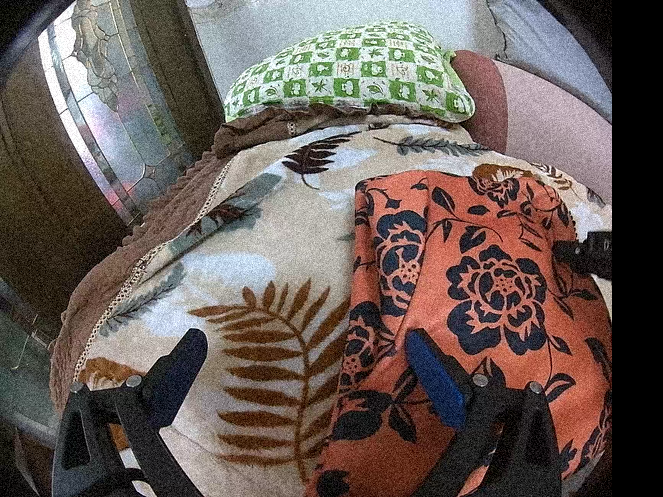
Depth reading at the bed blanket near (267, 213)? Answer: 269 mm.
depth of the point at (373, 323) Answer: 131 mm.
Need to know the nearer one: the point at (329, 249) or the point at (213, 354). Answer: The point at (213, 354).
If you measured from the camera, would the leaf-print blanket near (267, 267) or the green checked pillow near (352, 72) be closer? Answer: The leaf-print blanket.
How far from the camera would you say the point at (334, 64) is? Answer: 309 mm.
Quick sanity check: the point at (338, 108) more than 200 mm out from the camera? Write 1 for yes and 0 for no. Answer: 1
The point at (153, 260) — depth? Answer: 225 mm.
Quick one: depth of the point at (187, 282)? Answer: 221 mm.
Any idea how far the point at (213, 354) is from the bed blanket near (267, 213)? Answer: 169 mm.
